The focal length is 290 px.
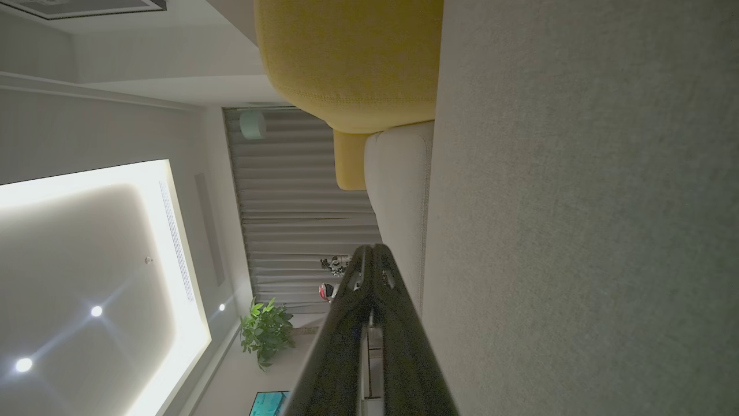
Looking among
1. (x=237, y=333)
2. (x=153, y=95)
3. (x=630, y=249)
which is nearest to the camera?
(x=630, y=249)

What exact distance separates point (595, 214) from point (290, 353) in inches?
154.45

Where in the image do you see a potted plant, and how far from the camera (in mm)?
[265,331], 3519 mm

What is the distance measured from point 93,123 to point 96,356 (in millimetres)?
1816

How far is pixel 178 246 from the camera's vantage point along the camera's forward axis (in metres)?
3.113

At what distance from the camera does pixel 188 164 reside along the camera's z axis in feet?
10.789

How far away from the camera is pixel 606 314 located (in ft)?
0.440

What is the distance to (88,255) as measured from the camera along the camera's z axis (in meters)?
2.143

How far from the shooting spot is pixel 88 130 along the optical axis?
2002mm

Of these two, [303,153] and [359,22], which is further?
[303,153]

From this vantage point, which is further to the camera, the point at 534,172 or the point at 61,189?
the point at 61,189

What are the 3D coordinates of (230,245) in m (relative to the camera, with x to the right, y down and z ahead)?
(-1.973, 0.205, 4.005)

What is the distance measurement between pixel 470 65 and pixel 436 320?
0.303m

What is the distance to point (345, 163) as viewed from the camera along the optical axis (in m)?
2.944

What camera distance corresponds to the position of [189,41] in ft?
5.298

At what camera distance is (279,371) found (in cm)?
329.4

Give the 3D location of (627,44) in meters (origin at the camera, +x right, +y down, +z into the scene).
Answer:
(0.110, -0.080, 0.115)

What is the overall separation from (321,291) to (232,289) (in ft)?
4.369
